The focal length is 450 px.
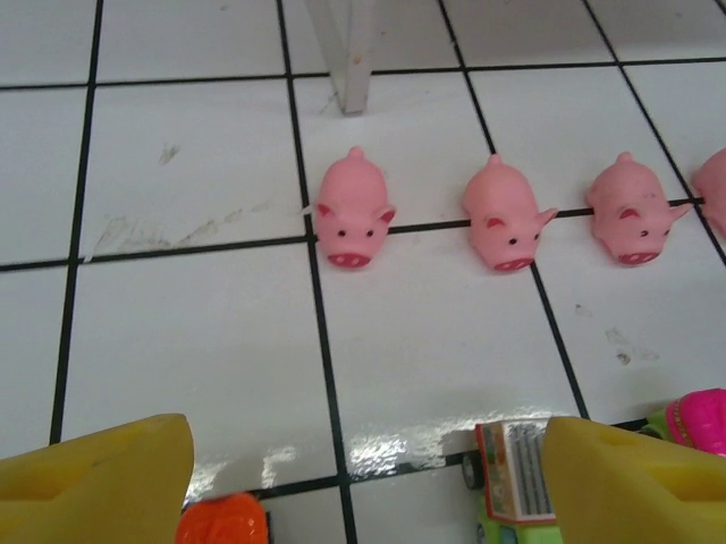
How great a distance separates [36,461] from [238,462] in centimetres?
9.9

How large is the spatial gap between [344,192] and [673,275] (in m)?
0.162

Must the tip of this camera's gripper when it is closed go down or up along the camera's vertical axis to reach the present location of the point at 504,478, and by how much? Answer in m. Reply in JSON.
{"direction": "down", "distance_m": 0.029}

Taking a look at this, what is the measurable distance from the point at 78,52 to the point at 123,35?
0.024m

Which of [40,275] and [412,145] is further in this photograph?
[412,145]

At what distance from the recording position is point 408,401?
0.176 m

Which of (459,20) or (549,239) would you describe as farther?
(459,20)

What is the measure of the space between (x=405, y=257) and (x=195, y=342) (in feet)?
0.313

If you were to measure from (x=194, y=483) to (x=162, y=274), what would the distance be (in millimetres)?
83

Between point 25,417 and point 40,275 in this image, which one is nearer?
point 25,417

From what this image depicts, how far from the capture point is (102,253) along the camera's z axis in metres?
0.189

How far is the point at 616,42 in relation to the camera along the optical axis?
0.917 ft

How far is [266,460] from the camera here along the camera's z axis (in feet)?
0.532

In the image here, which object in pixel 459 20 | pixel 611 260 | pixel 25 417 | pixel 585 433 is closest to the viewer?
pixel 585 433

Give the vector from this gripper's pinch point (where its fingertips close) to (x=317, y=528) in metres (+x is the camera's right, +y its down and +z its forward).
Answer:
(-0.017, 0.054, 0.061)

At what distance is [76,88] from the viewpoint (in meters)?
0.223

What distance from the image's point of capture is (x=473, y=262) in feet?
0.671

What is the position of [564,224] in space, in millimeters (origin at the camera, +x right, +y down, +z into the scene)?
(99, -24, 218)

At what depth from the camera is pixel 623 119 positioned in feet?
0.827

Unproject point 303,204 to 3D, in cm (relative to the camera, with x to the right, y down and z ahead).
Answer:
(-2.7, -3.3, 20.9)

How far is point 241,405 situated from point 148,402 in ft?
0.112

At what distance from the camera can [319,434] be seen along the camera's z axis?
6.61 inches

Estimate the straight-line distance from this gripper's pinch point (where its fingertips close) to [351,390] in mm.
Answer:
83

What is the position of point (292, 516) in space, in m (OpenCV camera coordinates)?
(-0.024, 0.085, 0.156)

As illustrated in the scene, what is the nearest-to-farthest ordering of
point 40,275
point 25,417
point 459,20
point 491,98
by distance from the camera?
point 25,417 → point 40,275 → point 491,98 → point 459,20

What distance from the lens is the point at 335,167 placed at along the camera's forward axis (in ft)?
0.626

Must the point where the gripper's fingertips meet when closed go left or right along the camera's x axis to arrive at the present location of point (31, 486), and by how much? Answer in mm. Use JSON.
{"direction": "left", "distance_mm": 52}
